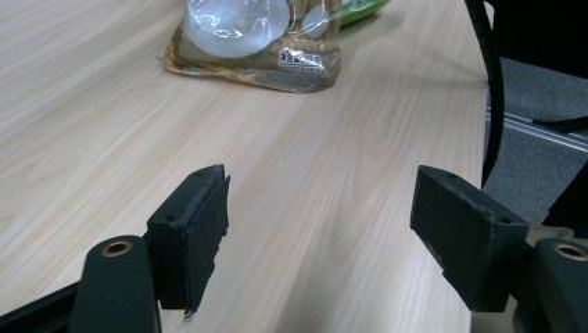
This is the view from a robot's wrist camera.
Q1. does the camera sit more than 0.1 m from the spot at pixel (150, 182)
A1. Yep

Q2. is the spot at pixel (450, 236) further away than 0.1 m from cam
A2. Nope

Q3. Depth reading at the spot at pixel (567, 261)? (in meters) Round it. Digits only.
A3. 0.06

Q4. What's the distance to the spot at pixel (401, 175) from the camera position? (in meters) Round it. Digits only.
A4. 0.19

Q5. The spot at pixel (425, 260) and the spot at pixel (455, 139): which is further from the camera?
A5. spot at pixel (455, 139)

